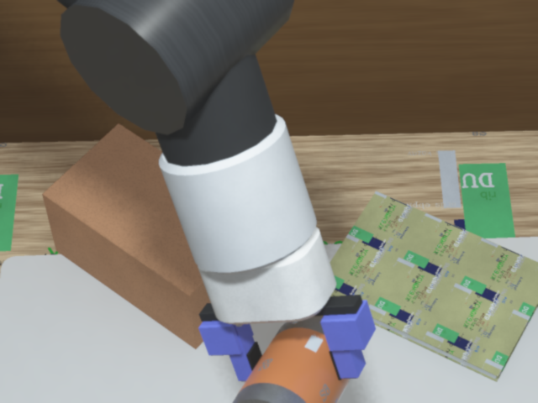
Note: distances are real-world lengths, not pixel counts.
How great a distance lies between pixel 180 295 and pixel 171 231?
57 millimetres

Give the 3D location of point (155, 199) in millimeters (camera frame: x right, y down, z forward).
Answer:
(-94, -2, 1229)

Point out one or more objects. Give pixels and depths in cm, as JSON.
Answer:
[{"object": "bottle", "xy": [294, 368], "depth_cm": 81.5}]

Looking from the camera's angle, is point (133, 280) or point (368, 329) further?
point (133, 280)

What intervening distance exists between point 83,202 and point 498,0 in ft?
1.683

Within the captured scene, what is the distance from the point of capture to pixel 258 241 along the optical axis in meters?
0.775

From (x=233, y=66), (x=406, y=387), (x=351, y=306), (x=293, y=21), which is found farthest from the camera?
(x=293, y=21)

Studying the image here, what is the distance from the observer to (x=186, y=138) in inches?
29.79

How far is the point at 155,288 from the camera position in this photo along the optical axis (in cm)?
121.2

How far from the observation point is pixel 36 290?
50.51 inches

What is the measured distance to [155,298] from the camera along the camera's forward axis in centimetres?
122.7

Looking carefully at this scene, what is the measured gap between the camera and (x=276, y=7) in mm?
754

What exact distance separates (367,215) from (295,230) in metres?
0.531

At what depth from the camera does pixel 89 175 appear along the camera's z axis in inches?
48.98

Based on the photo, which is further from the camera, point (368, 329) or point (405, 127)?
point (405, 127)

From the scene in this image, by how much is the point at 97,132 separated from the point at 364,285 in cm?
50.4

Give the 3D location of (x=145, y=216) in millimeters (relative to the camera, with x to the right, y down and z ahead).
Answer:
(-101, 12, 1219)

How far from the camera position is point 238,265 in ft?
2.563
